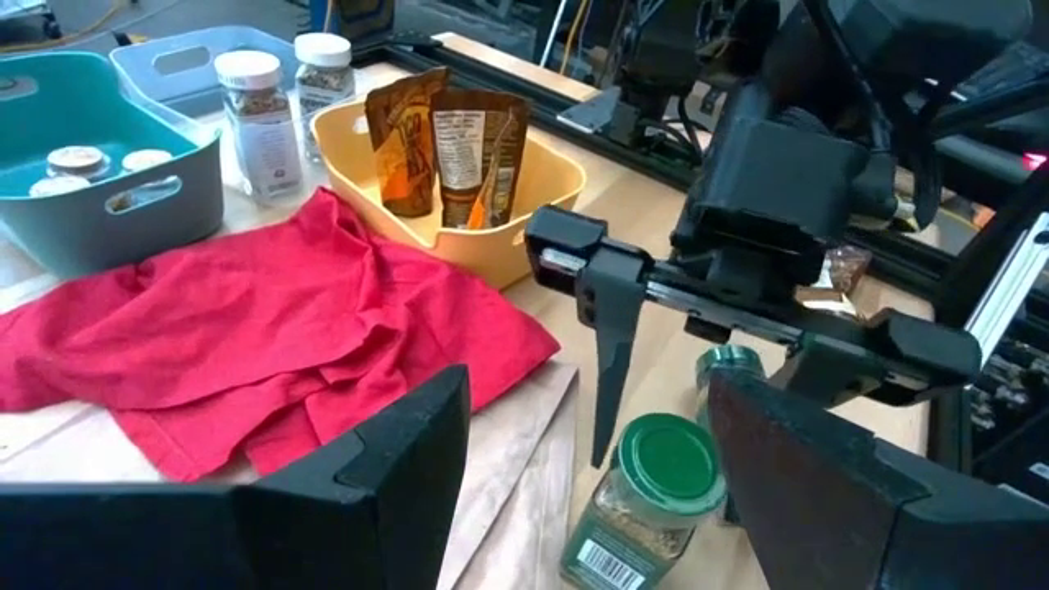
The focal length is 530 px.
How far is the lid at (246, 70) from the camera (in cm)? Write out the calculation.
Real span ≈ 4.5 cm
Edge pixels: (217, 70), (279, 70)
Apparent span = 279 - 217 = 62 px
Distance = focal length · real span / apparent span = 530 · 4.5 / 62 = 38.5 cm
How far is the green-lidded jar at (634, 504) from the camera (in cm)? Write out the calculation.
Real span ≈ 4.0 cm
Edge pixels: (599, 487), (692, 533)
Apparent span = √((692 - 599)² + (533 - 487)²) = 104 px
Distance = focal length · real span / apparent span = 530 · 4.0 / 104 = 20.4 cm
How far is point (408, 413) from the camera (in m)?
0.081
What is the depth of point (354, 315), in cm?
35.3
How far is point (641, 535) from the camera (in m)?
0.218
